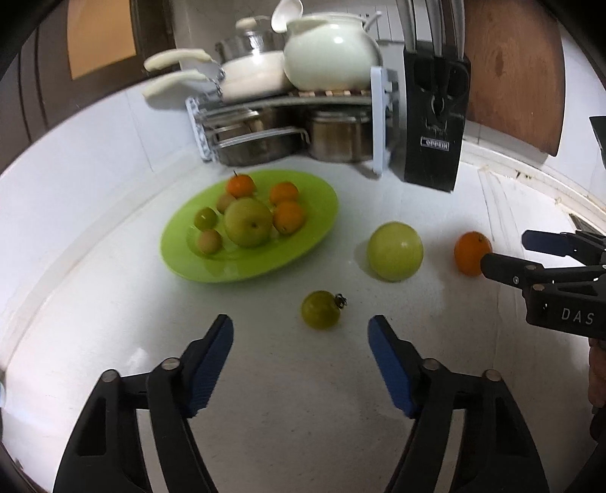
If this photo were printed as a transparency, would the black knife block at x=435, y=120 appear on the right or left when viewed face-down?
Left.

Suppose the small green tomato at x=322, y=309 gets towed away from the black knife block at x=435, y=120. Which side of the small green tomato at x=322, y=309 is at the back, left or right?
Right.

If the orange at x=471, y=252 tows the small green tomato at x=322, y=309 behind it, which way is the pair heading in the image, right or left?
Right.

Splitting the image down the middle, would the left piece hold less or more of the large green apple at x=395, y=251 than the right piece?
Less.

